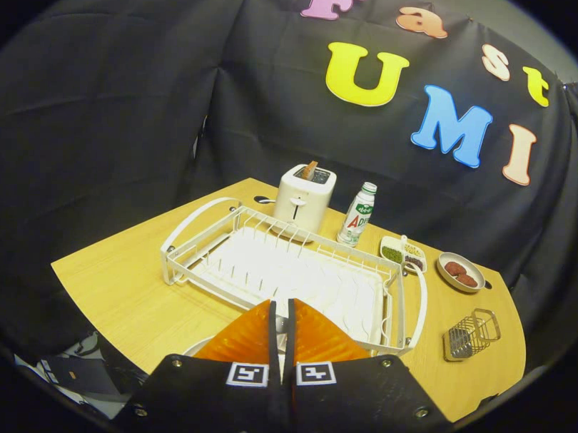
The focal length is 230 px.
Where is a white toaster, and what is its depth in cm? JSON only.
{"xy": [305, 197], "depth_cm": 50.9}
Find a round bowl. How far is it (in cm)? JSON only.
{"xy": [460, 272], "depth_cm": 56.0}
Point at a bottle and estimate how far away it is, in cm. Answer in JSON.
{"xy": [357, 214], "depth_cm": 55.0}
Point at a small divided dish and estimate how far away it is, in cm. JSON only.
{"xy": [406, 251], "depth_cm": 62.9}
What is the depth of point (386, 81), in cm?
70.8
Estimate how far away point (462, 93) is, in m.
0.619
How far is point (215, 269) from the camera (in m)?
0.413
